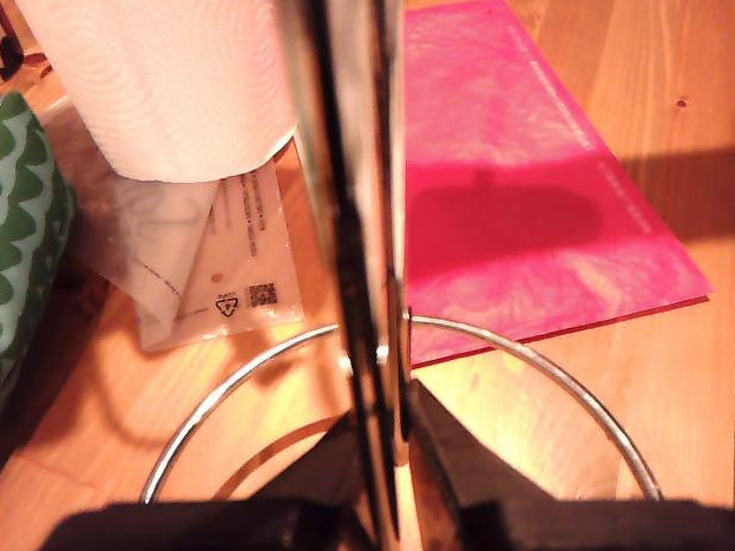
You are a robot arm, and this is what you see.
<question>Next, the distance between pixel (471, 166) and pixel (129, 518). Report lengths in cm.</question>
<answer>26 cm</answer>
<question>i need the depth for pixel (682, 93)
Report lengths in cm.</question>
<answer>33 cm</answer>
<question>What's the distance from my viewpoint to pixel (471, 166) (cm)?</question>
<answer>29 cm</answer>
